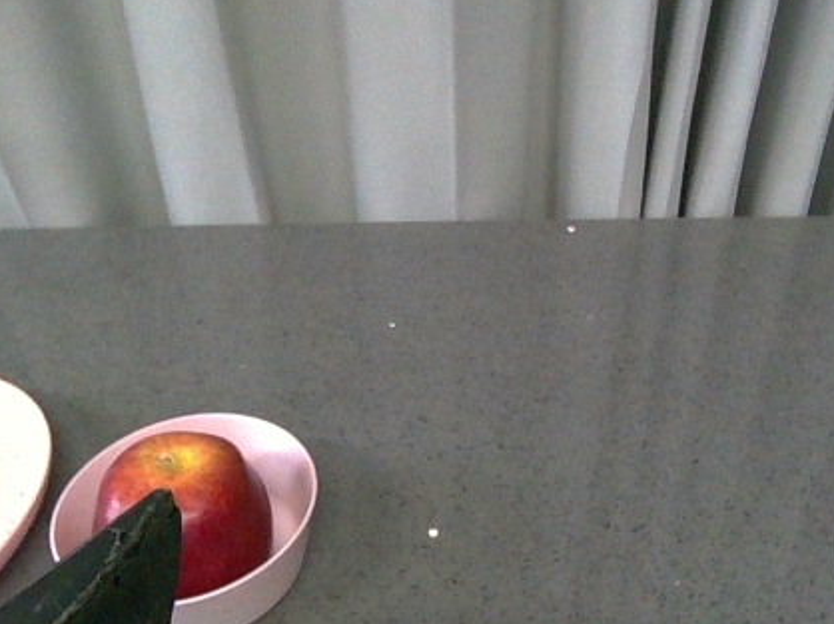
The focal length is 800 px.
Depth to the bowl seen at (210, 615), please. about 336 millimeters
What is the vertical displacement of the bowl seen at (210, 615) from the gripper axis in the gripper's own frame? down 202 millimeters
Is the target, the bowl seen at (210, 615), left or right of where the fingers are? left
